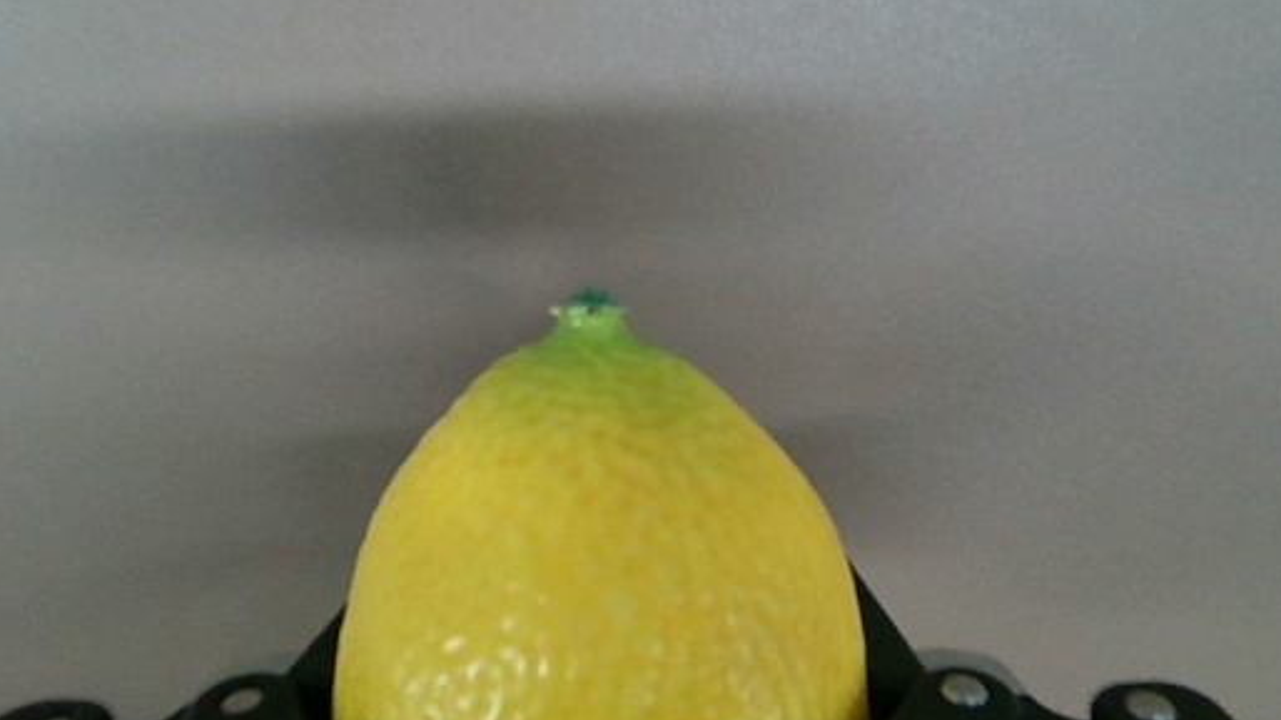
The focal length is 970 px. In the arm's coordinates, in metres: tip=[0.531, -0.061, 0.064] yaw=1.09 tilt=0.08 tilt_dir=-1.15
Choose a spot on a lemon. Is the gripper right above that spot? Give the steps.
Lemon: at (604, 591)
Going straight down, the gripper lands at: (646, 445)
Offset right in the image ~ 0.006 m, after correcting for the viewing angle (in raw pixels, the point is left of the landing spot)
Offset up in the image ~ 0.037 m, after correcting for the viewing angle (in raw pixels, the point is below the landing spot)
Image right, in the arm's axes = (cos(yaw), sin(yaw)) = (cos(1.09), sin(1.09)) = (0.462, 0.887)
Image up, in the arm's axes = (-sin(yaw), cos(yaw)) = (-0.887, 0.462)
Move = offset right * image right + offset up * image up = 0.006 * (0.462, 0.887) + 0.037 * (-0.887, 0.462) = (-0.030, 0.022) m
Target = tip + move = (0.531, -0.061) + (-0.030, 0.022) = (0.501, -0.039) m
Length of the move = sqrt((-0.030)**2 + 0.022**2) = 0.037 m
Lined up (within 0.02 m)? 0.037 >= 0.02, so no
